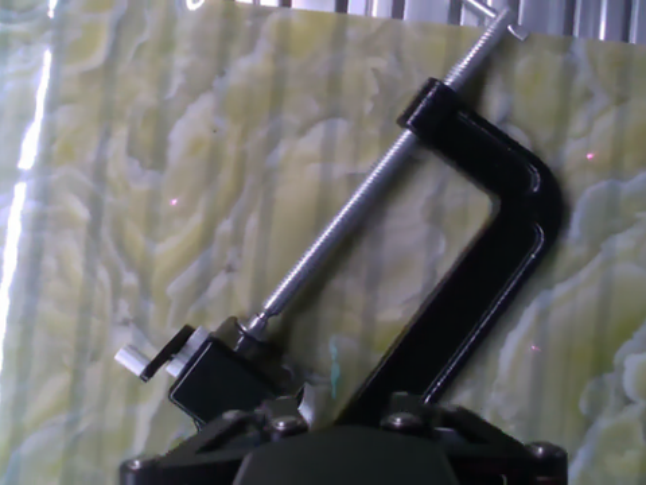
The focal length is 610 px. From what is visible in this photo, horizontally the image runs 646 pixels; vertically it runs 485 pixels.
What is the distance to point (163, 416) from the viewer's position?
432 millimetres

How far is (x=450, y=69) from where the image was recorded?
0.416 meters

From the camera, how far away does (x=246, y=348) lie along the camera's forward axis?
1.296 feet

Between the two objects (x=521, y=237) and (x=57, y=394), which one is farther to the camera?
(x=57, y=394)

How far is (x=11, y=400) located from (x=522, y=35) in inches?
17.11

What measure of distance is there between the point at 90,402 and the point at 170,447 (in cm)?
7.2

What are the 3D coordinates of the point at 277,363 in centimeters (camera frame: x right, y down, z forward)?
(-3.1, 8.3, 42.4)

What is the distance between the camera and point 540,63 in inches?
16.11

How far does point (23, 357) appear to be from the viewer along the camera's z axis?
43.9 centimetres

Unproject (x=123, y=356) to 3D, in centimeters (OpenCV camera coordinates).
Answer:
(-10.7, 6.1, 33.5)

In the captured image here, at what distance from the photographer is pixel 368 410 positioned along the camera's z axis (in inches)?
16.11

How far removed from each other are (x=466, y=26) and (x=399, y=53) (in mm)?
50

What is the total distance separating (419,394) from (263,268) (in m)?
0.136

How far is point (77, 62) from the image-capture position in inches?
17.16

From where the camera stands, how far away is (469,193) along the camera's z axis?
41.4 centimetres

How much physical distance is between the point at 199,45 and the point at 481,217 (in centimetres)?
22.9

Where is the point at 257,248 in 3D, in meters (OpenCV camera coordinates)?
(-0.045, 0.004, 0.426)

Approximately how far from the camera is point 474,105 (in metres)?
0.411

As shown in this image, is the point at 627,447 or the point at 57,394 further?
the point at 57,394

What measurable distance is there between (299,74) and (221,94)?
0.056m
